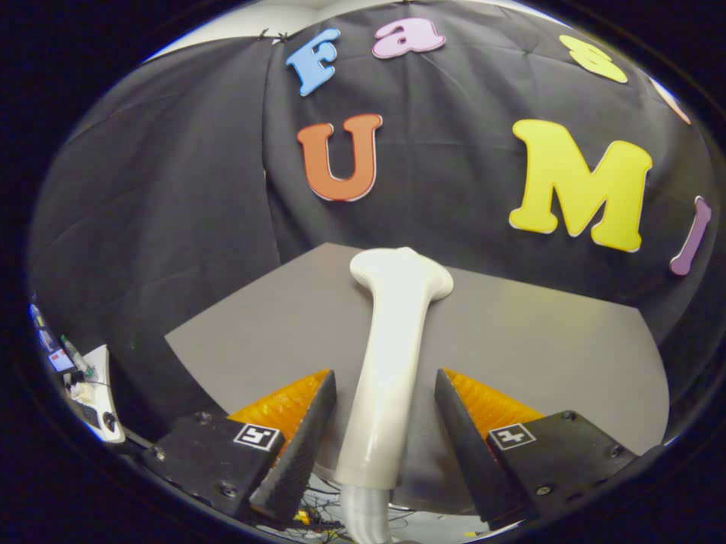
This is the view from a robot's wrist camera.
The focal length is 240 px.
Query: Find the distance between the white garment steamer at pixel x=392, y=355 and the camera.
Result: I'd estimate 5.9 inches.
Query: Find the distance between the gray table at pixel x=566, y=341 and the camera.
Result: I'd estimate 6.7 inches.
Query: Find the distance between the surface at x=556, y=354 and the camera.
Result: I'd estimate 6.3 inches.
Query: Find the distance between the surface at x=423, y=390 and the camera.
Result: I'd estimate 6.1 inches.
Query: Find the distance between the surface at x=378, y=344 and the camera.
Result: I'd estimate 6.3 inches.
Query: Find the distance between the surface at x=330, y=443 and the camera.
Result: I'd estimate 4.4 inches.
